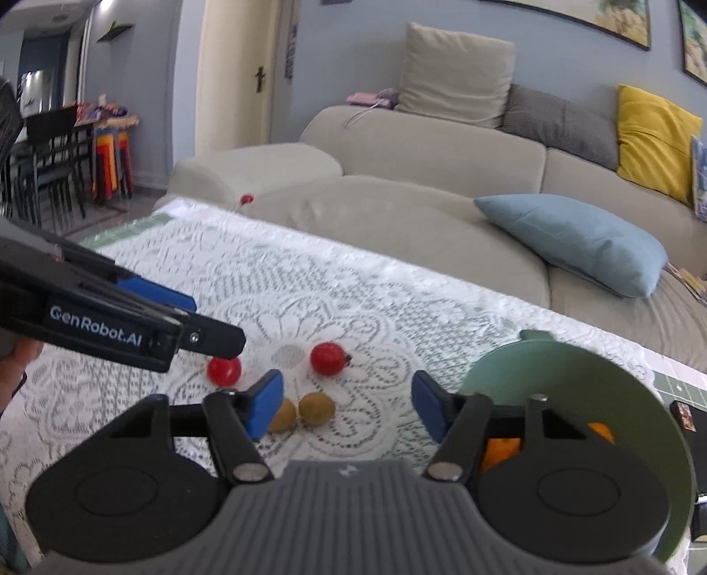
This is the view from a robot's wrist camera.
1. With the camera held level facing north, which way from centre lies the green bowl at pixel (587, 386), west or east?
East
2. Turning the picture 90 degrees anticlockwise into portrait, which half would hold the green bowl at pixel (587, 386), the bottom or top?
Top
